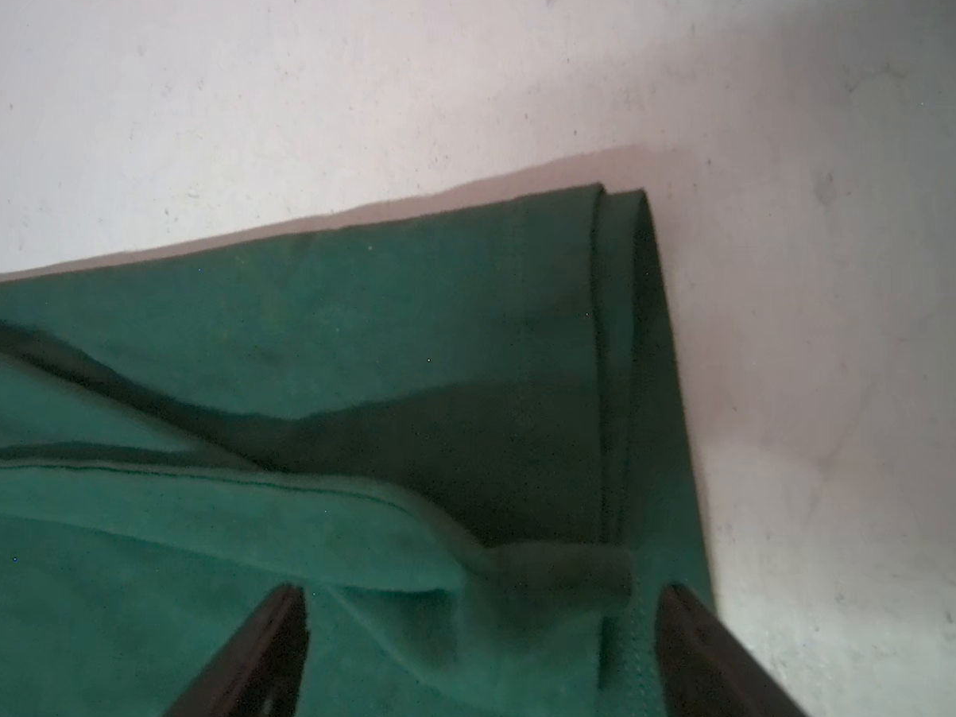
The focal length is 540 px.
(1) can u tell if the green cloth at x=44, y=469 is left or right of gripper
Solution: left
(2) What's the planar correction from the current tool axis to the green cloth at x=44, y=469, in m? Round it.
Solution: left by 0.15, down by 0.04
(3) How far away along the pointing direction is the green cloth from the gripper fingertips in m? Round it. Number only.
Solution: 0.08
